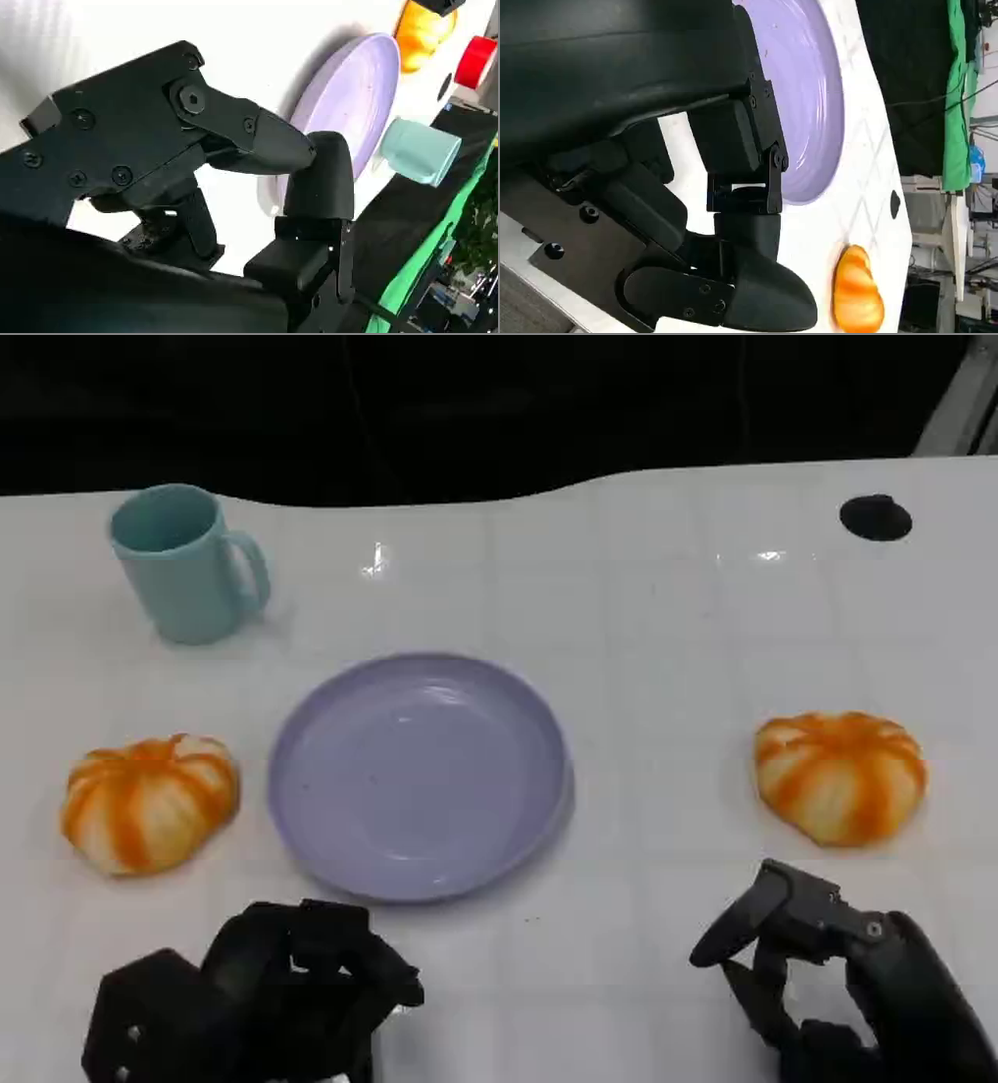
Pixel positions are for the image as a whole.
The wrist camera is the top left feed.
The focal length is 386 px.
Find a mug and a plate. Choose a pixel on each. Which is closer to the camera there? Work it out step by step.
Mug: pixel (419, 150), depth ~ 53.3 cm
Plate: pixel (349, 91), depth ~ 37.6 cm
Compare the depths: 37.6 < 53.3
Closer to the camera: plate
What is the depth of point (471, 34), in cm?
72.2
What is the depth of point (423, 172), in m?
0.526
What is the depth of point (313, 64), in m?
0.304
